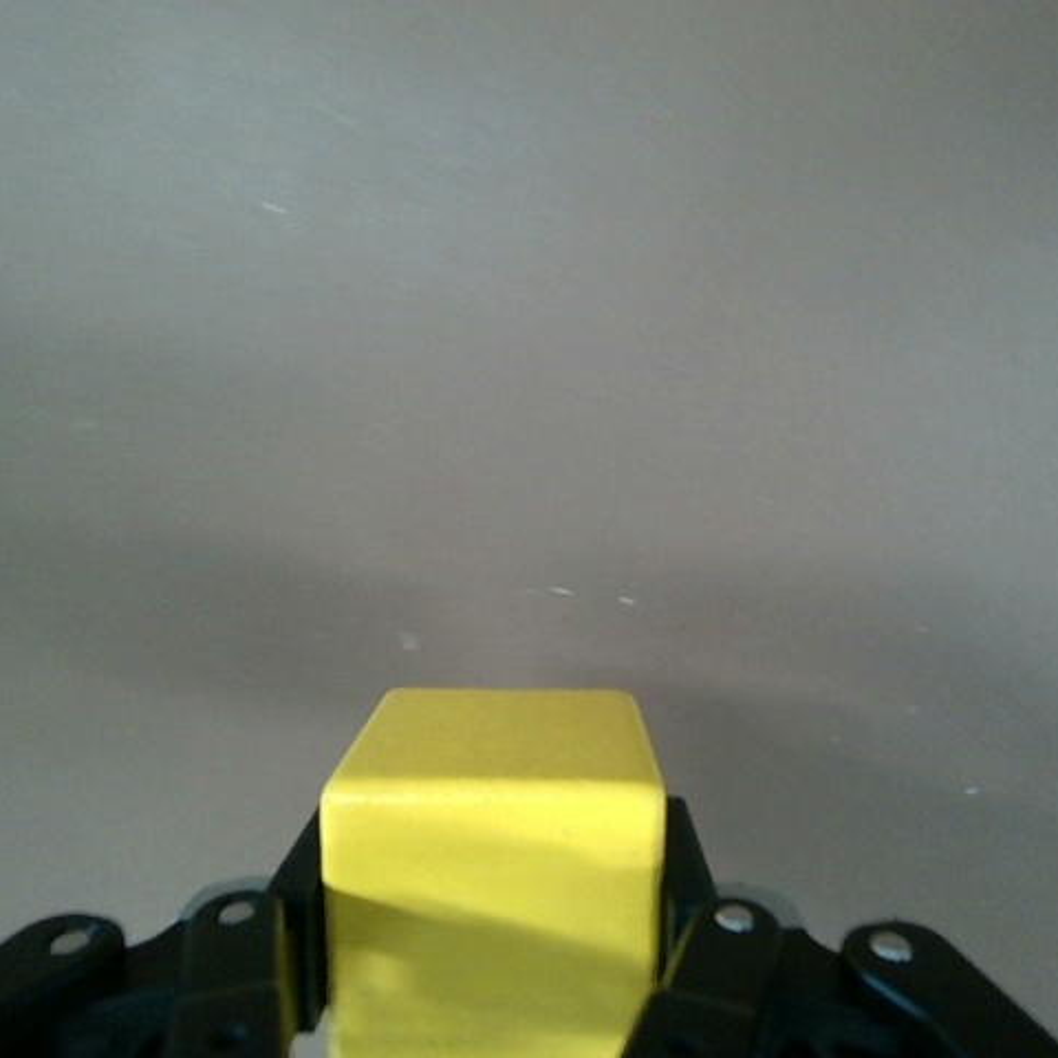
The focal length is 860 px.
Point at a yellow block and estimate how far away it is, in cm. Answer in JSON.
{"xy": [497, 816], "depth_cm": 12.5}
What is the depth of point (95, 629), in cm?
29.4
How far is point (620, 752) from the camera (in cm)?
14.1
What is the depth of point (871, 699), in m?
0.278
